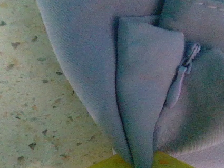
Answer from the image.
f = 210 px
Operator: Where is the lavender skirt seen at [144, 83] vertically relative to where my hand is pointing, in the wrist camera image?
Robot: Up 4 centimetres.
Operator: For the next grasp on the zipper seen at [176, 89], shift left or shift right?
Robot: Right.
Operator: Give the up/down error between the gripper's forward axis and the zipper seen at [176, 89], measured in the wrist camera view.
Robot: Up 3 centimetres.
